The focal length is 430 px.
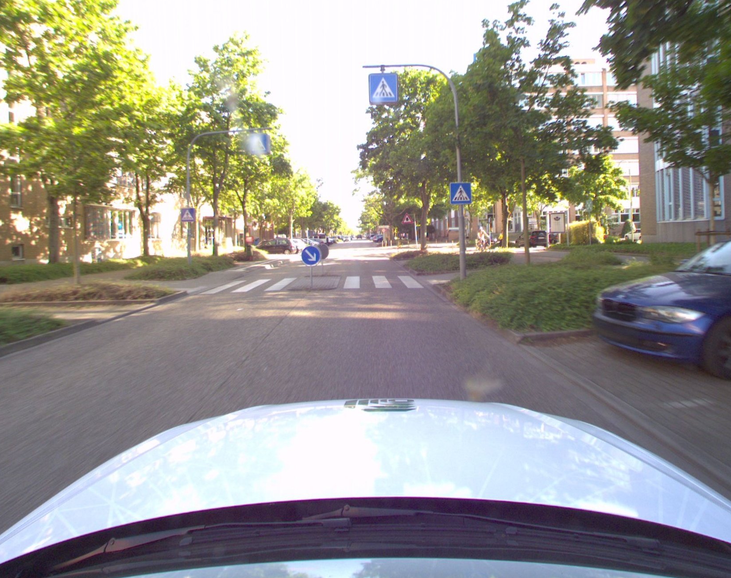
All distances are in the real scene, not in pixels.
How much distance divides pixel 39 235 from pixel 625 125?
28253 mm

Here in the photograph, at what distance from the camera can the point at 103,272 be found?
2081 centimetres

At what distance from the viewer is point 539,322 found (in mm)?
6644

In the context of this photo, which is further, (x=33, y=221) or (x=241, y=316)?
(x=33, y=221)

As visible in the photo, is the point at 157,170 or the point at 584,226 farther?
the point at 584,226

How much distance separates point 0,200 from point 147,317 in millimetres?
17937

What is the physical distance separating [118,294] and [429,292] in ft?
27.7

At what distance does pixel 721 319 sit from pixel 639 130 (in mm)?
9036

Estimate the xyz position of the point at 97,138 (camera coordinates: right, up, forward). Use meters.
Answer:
(-7.03, 3.90, 11.02)

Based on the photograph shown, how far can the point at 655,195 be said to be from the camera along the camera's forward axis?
2556 cm

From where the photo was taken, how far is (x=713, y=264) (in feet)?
16.9

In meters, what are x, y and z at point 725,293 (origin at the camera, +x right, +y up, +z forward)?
(3.60, -0.04, 4.27)

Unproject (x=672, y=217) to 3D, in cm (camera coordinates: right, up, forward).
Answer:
(1723, 396, 2339)

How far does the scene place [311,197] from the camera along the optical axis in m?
55.6

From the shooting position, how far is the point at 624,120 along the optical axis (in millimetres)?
10866

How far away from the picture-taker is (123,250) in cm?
3248

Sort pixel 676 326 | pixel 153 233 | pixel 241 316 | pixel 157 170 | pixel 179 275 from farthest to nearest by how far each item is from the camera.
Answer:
pixel 153 233 > pixel 157 170 > pixel 179 275 > pixel 241 316 > pixel 676 326

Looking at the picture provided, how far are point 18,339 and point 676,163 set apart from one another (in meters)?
15.8

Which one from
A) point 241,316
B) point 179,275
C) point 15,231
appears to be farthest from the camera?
point 15,231

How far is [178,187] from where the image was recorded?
27980 mm

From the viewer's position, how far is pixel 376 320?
7944mm

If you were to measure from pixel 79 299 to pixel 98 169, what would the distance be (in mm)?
4360

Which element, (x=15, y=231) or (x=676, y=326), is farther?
(x=15, y=231)
